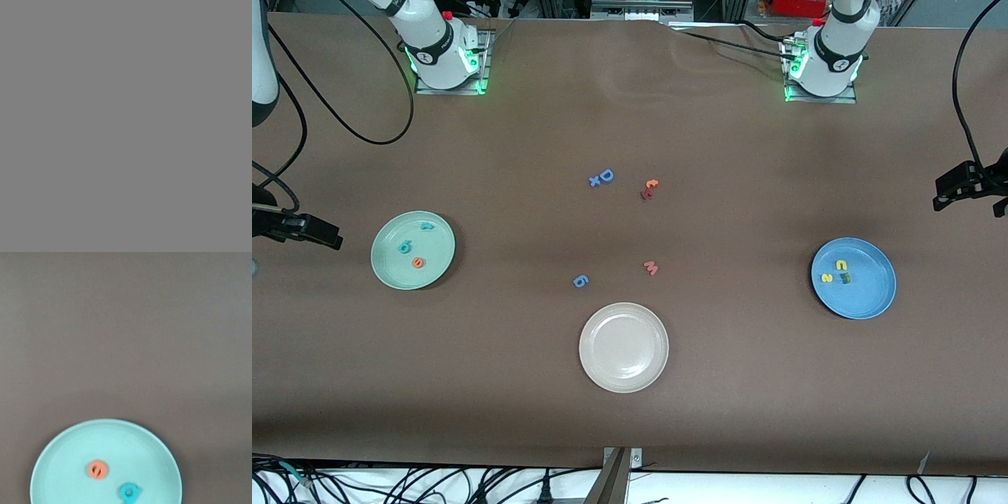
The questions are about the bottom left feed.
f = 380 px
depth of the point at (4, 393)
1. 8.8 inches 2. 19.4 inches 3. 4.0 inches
2

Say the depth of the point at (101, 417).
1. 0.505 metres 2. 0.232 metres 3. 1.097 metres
1

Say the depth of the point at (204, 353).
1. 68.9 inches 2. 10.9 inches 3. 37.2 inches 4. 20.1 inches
4

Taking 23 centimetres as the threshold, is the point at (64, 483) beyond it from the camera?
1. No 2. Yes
2

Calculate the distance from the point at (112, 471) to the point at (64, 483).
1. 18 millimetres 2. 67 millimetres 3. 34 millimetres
2

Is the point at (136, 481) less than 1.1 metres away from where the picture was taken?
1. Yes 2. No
1

